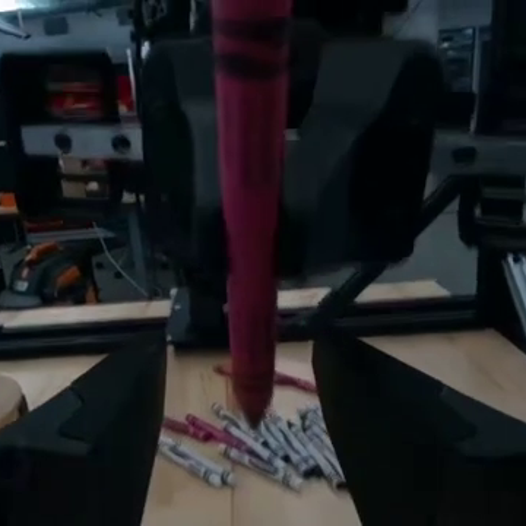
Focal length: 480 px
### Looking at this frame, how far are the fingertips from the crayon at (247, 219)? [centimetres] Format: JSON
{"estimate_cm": 4.7}

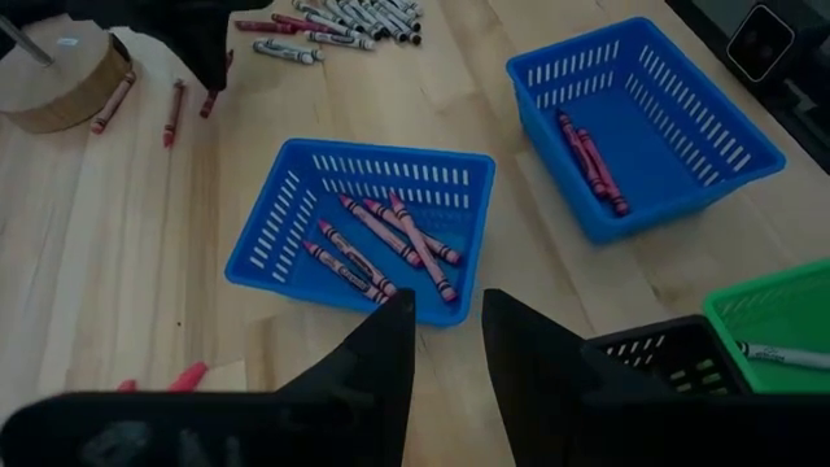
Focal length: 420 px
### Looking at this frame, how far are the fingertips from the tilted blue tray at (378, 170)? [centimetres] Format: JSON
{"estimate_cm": 20.9}

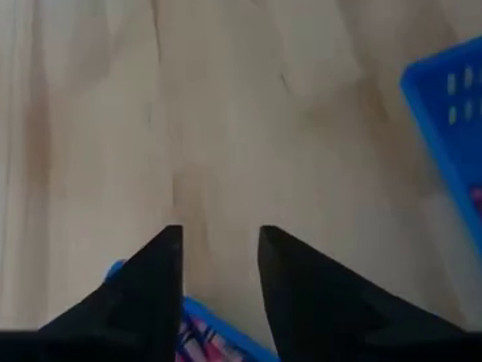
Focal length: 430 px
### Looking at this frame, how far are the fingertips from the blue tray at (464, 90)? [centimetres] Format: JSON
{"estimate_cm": 15.0}

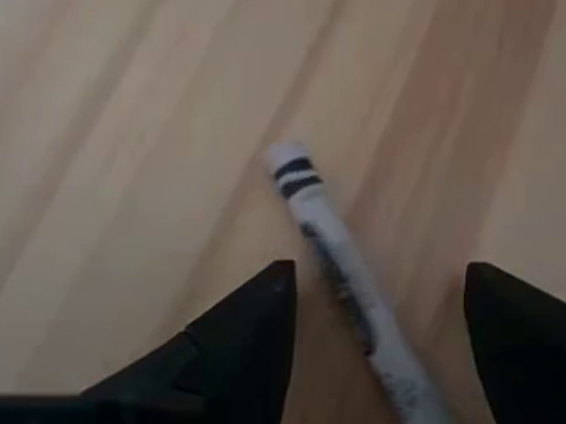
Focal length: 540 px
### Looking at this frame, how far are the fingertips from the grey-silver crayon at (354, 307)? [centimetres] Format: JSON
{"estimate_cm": 0.8}

